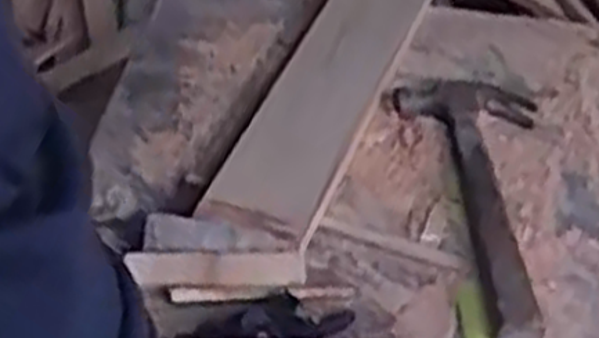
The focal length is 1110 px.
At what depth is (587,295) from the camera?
78.5 cm

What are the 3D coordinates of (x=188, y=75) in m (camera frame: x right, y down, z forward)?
(-0.099, -0.083, 0.993)

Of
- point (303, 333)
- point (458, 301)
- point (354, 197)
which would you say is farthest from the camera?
point (354, 197)

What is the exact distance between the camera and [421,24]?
43.31 inches

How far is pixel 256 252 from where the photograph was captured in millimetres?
774

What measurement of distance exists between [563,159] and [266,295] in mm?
300

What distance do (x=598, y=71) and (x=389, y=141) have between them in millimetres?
235

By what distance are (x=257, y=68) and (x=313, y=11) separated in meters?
0.10

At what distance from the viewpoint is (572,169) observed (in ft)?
2.94

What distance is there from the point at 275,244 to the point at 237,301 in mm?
55

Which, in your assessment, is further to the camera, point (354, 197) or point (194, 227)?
point (354, 197)

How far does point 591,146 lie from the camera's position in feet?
3.05

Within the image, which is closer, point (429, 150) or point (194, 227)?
point (194, 227)

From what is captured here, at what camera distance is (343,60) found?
100.6cm

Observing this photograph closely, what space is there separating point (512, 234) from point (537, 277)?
37 mm

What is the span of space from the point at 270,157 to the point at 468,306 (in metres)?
0.19

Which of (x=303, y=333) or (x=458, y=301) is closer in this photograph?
(x=303, y=333)

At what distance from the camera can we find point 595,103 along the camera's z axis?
3.192 ft

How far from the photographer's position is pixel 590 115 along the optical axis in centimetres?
94.9

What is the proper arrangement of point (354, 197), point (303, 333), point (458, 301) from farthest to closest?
1. point (354, 197)
2. point (458, 301)
3. point (303, 333)

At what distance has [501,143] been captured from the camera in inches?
37.03

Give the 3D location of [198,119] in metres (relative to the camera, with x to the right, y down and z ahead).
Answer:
(-0.085, -0.041, 0.939)

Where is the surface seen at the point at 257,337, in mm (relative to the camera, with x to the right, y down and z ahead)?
(-26, 106, 694)
